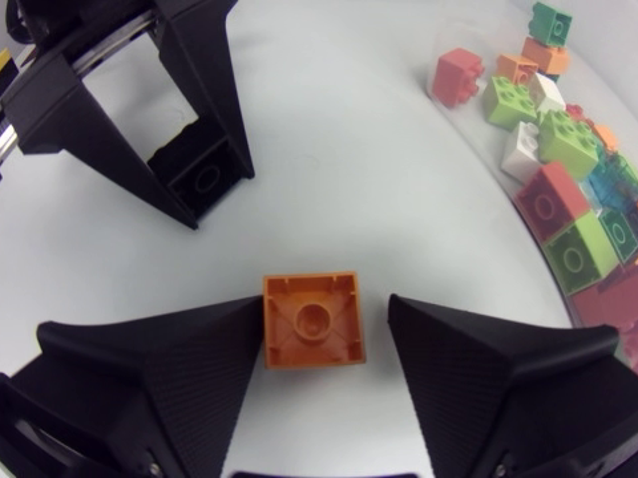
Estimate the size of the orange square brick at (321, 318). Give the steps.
Real size ≈ 3.1 cm
Edge pixels: (264, 322), (358, 317)
Apparent size = √((358 − 264)² + (322 − 317)²) = 94 px
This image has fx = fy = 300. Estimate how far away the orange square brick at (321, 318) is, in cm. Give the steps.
Depth = focal length × real size ÷ apparent size = 300 × 3.1 ÷ 94 = 9.9 cm
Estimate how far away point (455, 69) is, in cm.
14.7
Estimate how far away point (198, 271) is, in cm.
12.0
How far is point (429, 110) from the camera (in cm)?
17.8
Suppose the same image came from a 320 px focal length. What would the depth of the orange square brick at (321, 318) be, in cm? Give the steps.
Depth = focal length × real size ÷ apparent size = 320 × 3.1 ÷ 94 = 10.6 cm
